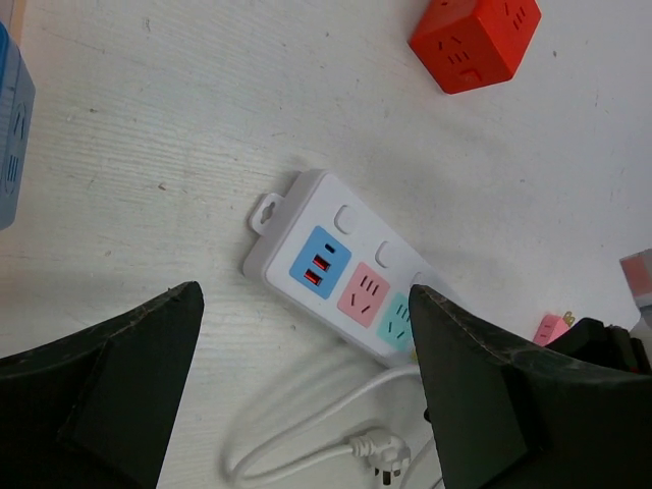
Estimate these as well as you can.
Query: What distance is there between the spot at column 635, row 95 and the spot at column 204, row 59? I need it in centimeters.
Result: 60.4 centimeters.
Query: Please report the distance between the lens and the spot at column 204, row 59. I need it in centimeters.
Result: 21.7 centimeters.
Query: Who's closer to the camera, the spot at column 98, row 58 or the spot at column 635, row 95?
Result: The spot at column 98, row 58.
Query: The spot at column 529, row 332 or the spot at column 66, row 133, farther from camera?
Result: The spot at column 529, row 332.
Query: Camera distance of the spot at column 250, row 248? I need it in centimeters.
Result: 24.6 centimeters.
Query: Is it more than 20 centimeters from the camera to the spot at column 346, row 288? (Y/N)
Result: Y.
